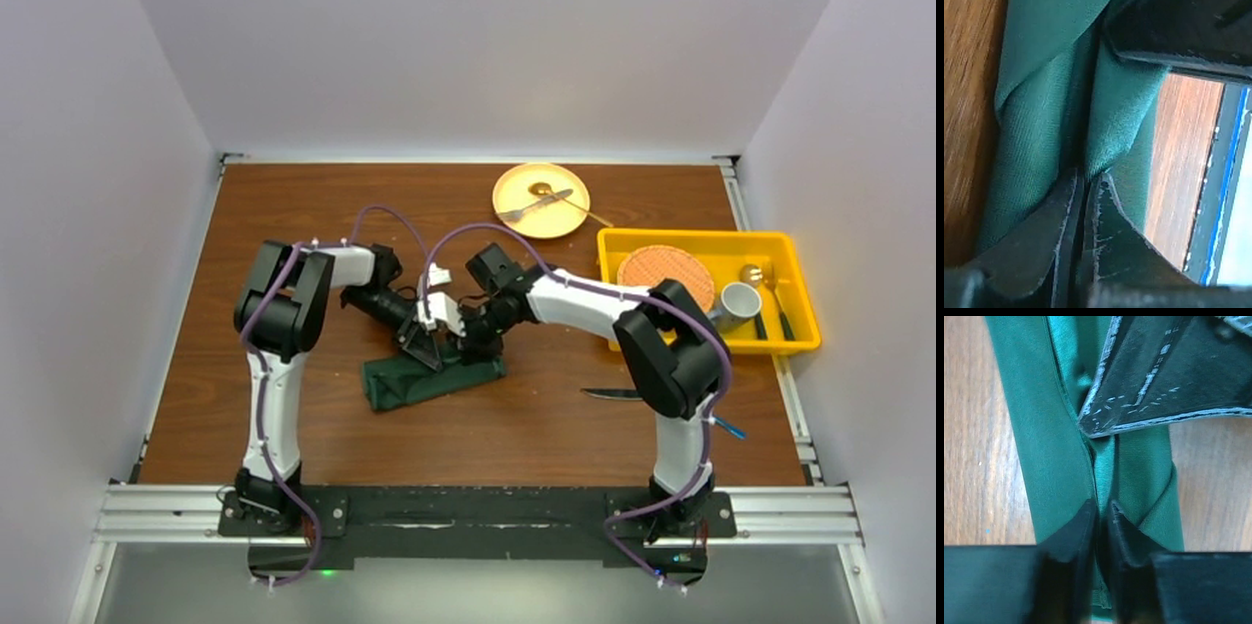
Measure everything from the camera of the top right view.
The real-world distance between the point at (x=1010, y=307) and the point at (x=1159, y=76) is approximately 104 millimeters.
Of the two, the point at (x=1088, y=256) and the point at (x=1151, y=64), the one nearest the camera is the point at (x=1088, y=256).
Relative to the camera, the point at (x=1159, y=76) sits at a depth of 138 millimeters.
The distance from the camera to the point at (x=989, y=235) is 117 millimeters.
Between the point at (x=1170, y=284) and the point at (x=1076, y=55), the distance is 102 millimeters.
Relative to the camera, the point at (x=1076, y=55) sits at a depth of 129 millimeters.
